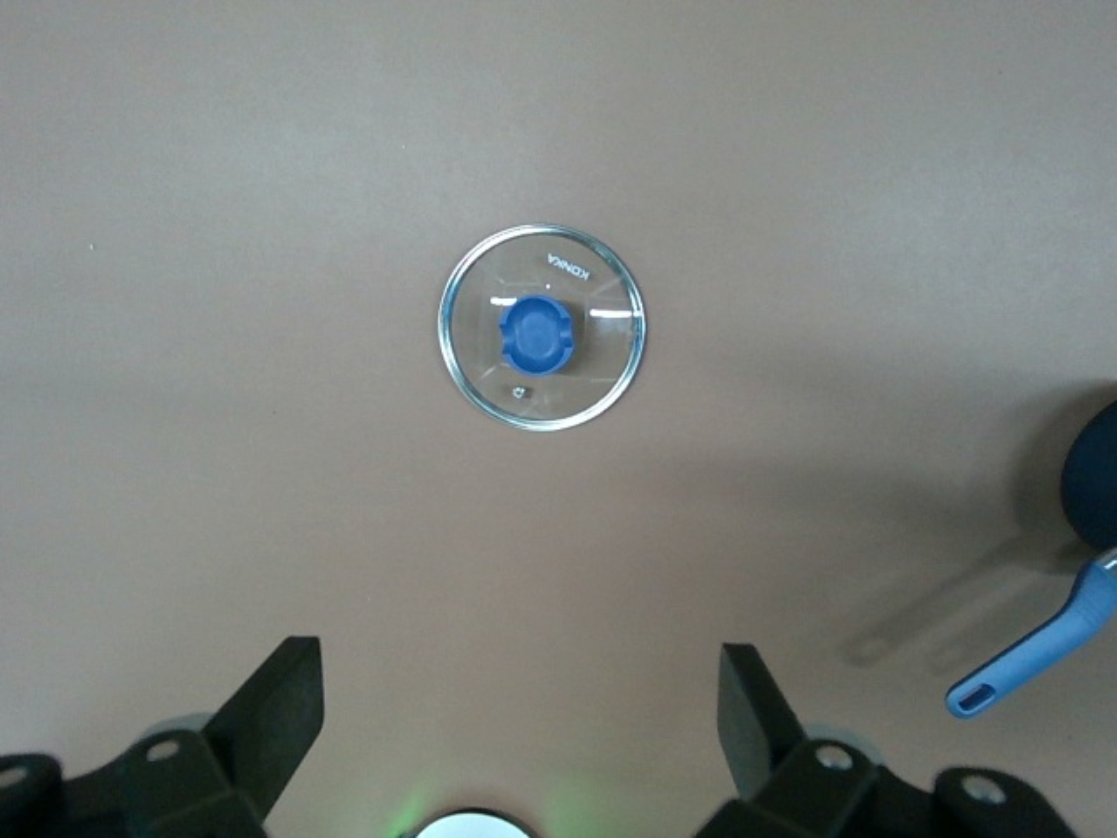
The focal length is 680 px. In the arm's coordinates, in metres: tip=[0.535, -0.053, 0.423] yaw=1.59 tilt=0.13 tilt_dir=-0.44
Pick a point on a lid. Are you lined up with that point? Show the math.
Lid: pixel (541, 313)
Where the gripper would land: (581, 396)
Offset right in the picture ≈ -0.027 m
Offset up in the picture ≈ 0.074 m
Picture right, in the arm's axes = (cos(yaw), sin(yaw)) = (cos(1.59), sin(1.59)) = (-0.019, 1.000)
Picture up, in the arm's axes = (-sin(yaw), cos(yaw)) = (-1.000, -0.019)
Move = offset right × picture right + offset up × picture up = -0.027 × (-0.019, 1.000) + 0.074 × (-1.000, -0.019) = (-0.073, -0.028) m
Target = tip + move = (0.535, -0.053) + (-0.073, -0.028) = (0.462, -0.081) m
Length of the move = √((-0.073)² + (-0.028)²) = 0.078 m
Lined up (within 0.02 m)? 0.078 ≥ 0.02, so no
